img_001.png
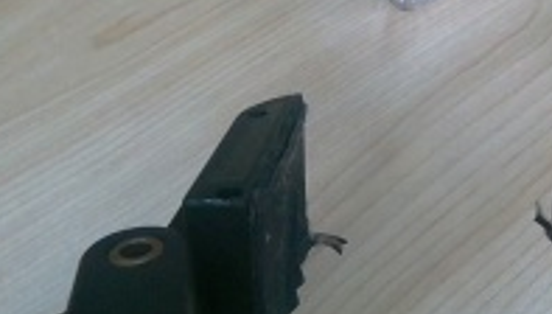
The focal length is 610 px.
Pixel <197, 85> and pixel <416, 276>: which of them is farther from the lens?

pixel <197, 85>

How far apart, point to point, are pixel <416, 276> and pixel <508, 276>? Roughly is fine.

32 mm

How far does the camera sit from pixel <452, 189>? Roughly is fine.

212 mm

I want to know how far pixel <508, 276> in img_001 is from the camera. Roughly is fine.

199 mm

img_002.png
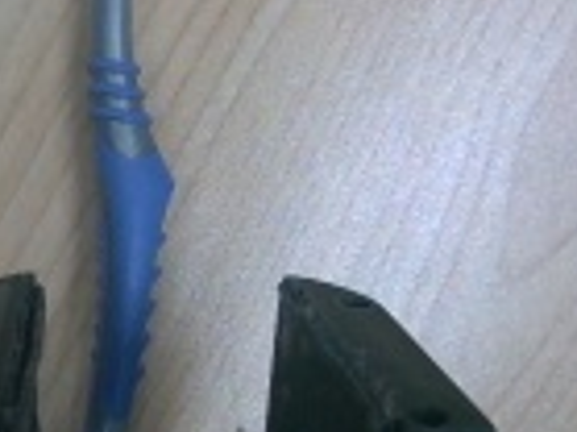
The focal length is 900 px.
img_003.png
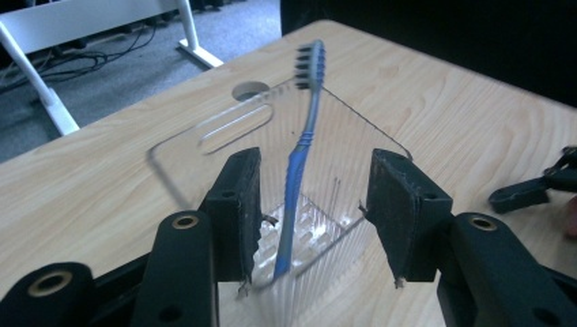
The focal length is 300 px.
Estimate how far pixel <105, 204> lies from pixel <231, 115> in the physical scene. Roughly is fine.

175 mm

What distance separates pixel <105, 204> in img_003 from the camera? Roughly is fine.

265 mm

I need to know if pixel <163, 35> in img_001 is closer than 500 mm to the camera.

yes

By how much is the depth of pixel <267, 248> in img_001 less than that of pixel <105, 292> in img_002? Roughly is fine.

48 mm

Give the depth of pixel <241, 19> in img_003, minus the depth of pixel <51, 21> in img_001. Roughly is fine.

1789 mm

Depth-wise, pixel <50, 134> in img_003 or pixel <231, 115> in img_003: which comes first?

pixel <231, 115> in img_003

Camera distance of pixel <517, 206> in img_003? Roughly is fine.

244 mm

